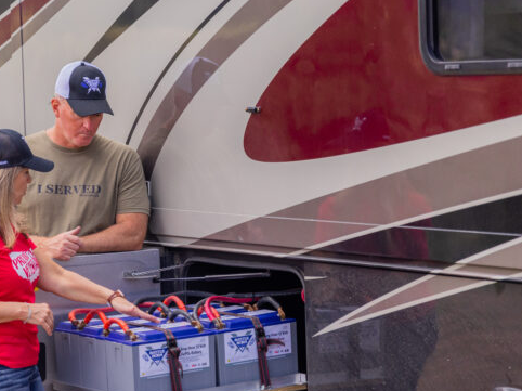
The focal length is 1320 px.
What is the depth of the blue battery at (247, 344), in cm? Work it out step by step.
Edges: (218, 354), (297, 354)
Actual size ≈ 26.9 cm
Size in the image = 297 - 218 = 79 px
Depth = focal length * actual size / size in the image = 1320 * 26.9 / 79 = 449.5 cm
